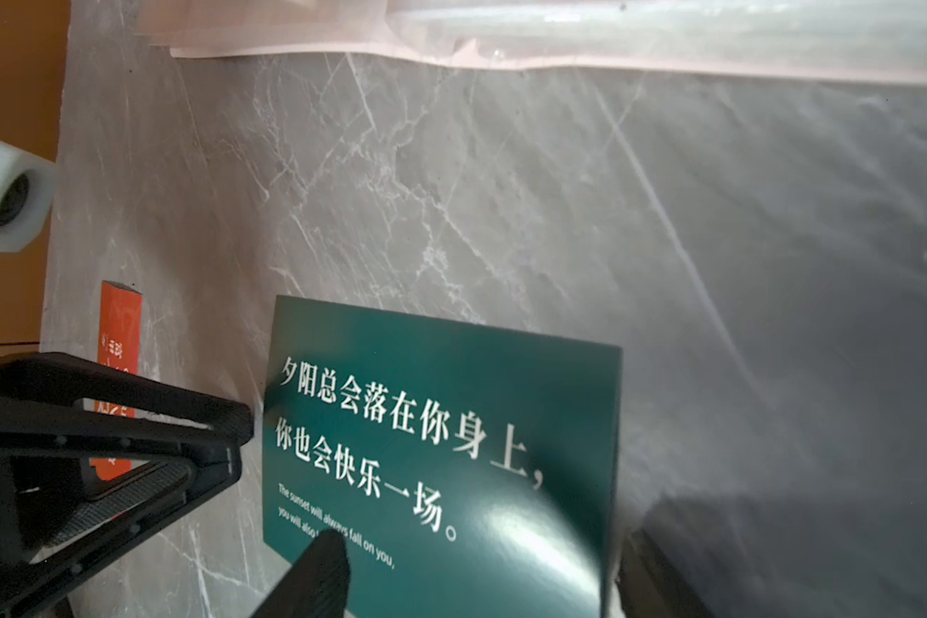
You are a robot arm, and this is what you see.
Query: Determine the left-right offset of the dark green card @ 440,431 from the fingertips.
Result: 12 millimeters to the left
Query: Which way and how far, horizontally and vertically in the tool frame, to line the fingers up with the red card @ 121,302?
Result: 239 millimeters to the left, 61 millimeters down
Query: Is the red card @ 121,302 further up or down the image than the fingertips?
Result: up
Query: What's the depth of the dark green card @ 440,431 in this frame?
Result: 133 millimeters
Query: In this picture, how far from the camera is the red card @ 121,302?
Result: 313 millimeters
